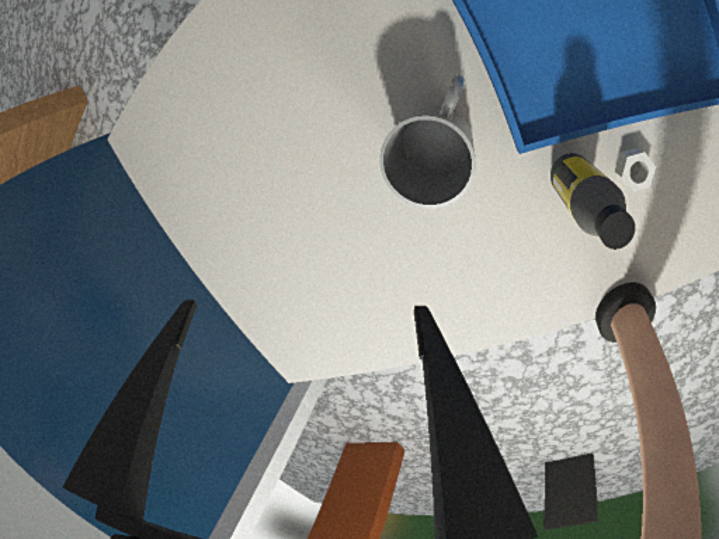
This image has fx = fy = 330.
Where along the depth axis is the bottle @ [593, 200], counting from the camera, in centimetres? 19.8 cm
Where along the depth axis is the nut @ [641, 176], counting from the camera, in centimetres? 24.4 cm
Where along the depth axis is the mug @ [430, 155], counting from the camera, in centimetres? 31.8 cm
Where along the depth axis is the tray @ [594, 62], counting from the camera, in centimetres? 21.0 cm
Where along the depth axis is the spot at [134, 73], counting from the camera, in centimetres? 133.3 cm
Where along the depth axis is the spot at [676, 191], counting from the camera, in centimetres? 23.8 cm
